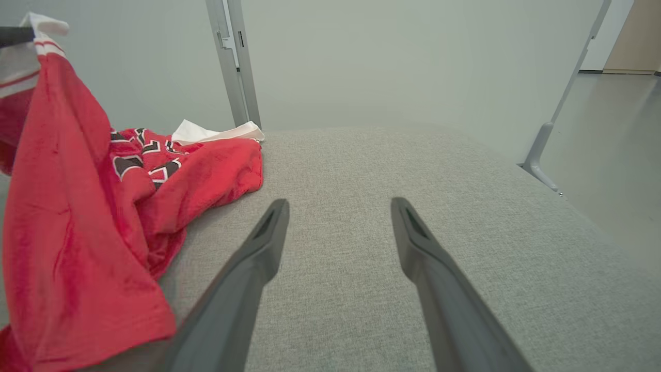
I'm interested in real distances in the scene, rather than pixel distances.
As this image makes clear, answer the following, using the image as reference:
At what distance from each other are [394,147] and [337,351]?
0.29m

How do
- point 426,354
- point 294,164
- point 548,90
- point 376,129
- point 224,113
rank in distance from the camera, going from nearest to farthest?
point 426,354, point 294,164, point 376,129, point 224,113, point 548,90

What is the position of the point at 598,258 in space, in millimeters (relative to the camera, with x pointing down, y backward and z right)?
(68, -224, 249)

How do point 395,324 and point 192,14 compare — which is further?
point 192,14

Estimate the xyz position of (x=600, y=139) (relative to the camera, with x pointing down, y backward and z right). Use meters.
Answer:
(-0.294, -1.549, 1.736)

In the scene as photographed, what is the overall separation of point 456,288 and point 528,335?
16.6cm

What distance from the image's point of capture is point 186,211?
22.1cm

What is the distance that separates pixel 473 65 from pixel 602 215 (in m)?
0.95

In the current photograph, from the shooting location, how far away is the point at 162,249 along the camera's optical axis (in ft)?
0.67

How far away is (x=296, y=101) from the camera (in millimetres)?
677

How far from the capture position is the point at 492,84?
71.2 centimetres

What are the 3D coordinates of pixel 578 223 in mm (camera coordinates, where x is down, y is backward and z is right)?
(41, -260, 264)

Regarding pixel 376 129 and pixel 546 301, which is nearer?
pixel 546 301

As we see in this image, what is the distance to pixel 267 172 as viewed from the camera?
0.31 meters

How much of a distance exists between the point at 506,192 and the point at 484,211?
56mm

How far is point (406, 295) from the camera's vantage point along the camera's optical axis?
7.60 inches

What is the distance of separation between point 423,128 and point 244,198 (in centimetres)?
33.7

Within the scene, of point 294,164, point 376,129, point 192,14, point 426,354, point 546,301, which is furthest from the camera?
point 192,14

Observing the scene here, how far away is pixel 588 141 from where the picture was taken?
1518 millimetres

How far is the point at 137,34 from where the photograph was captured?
1.806ft

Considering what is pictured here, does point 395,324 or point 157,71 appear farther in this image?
point 157,71

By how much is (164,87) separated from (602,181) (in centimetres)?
190.1

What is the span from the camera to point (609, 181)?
123.3 centimetres
